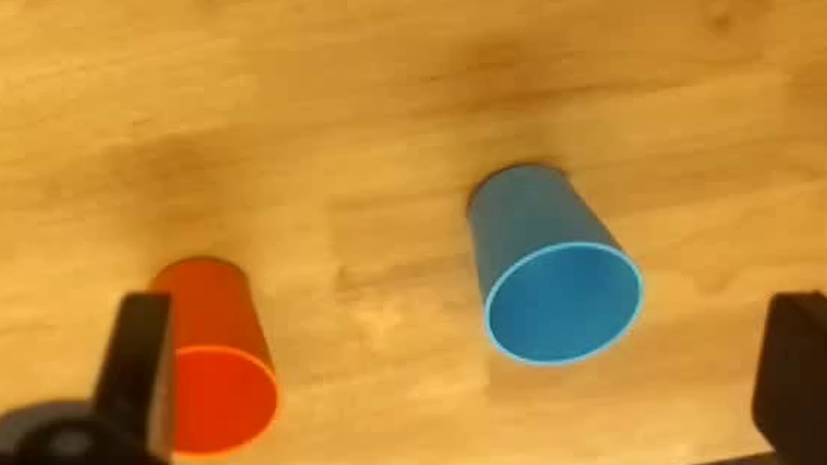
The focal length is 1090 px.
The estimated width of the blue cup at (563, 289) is 8cm.
